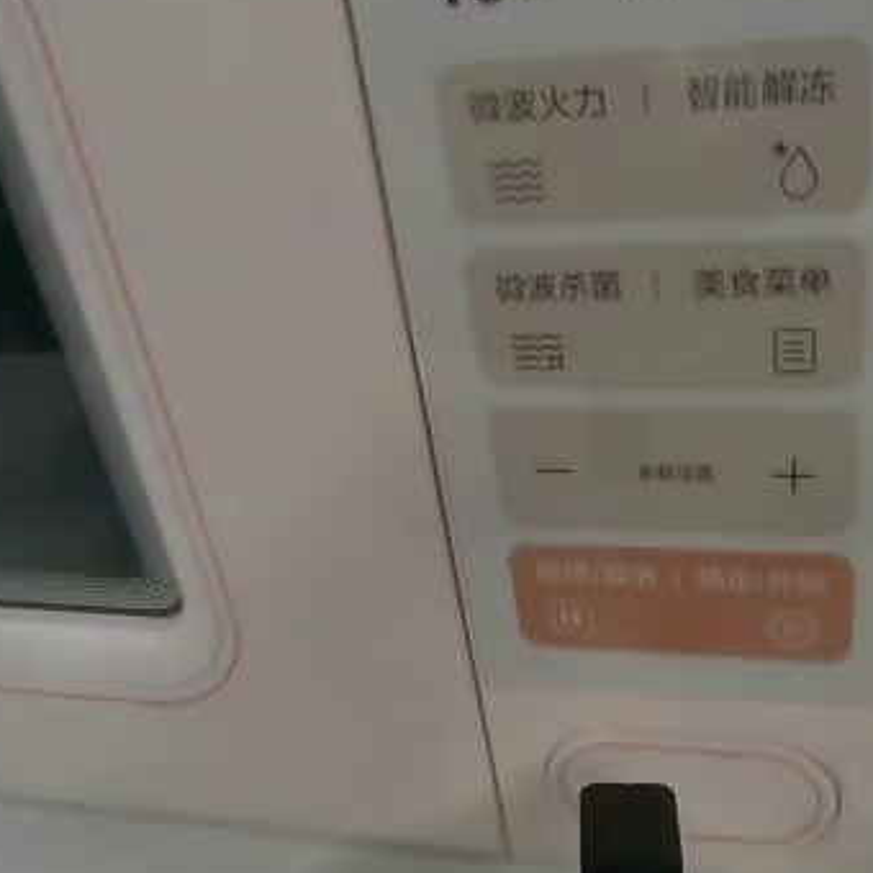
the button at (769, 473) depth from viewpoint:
16 centimeters
